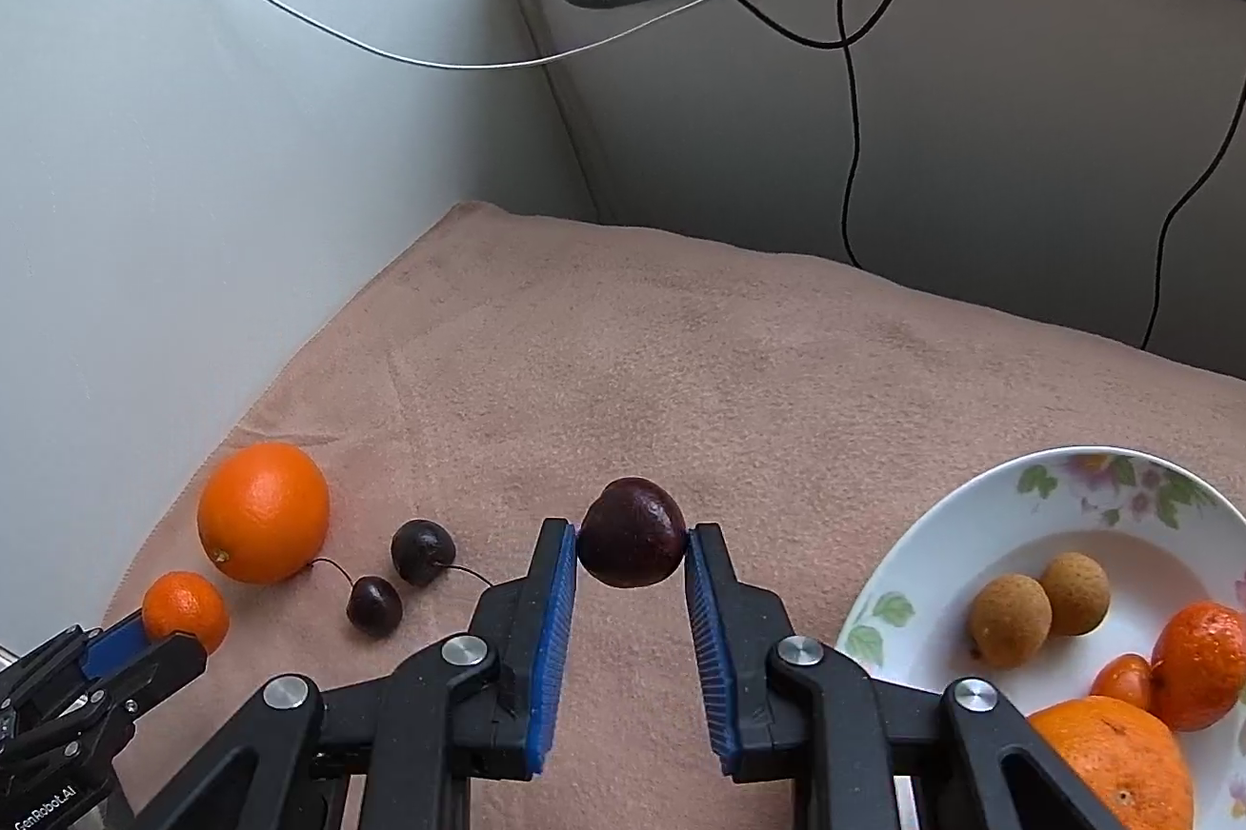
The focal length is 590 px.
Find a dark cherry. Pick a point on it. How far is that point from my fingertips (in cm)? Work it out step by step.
Where the fingertips would meet: pixel (628, 553), depth ≈ 12.9 cm
Dark cherry: pixel (632, 539), depth ≈ 11.4 cm
Ahead = object depth - fingertip depth = 11.4 - 12.9 = -1.5 cm
Right of the fingertips ≈ 0.1 cm
Down from the fingertips ≈ -0.7 cm
Distance = √(ahead² + right² + down²) = √((-1.5)² + 0.1² + (-0.7)²) = 1.7 cm
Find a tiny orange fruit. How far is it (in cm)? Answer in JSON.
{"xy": [182, 599], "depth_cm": 15.8}
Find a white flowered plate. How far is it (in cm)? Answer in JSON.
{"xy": [1045, 496], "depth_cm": 15.2}
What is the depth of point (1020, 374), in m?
0.21
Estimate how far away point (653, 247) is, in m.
0.33
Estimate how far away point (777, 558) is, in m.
0.20
